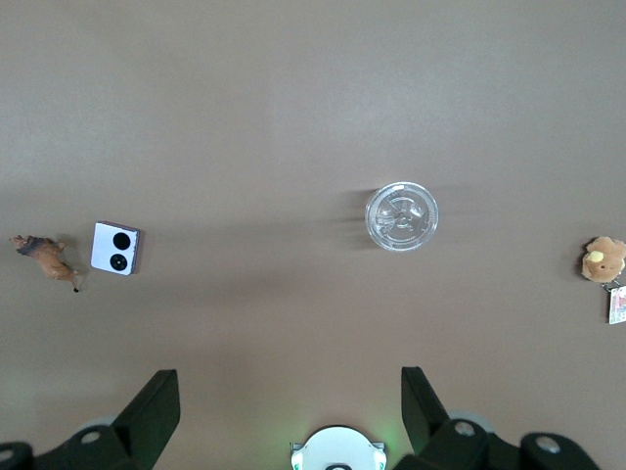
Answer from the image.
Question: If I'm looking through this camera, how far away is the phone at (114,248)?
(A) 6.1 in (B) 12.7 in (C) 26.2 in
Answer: (C)

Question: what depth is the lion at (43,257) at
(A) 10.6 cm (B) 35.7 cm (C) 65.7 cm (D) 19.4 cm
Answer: (C)

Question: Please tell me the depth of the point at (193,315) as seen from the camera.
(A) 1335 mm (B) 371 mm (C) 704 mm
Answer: (C)

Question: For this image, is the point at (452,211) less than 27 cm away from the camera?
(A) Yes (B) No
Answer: (B)

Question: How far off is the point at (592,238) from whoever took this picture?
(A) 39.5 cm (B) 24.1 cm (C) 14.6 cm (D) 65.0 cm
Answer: (D)

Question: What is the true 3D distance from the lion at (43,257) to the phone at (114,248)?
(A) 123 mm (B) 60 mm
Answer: (A)

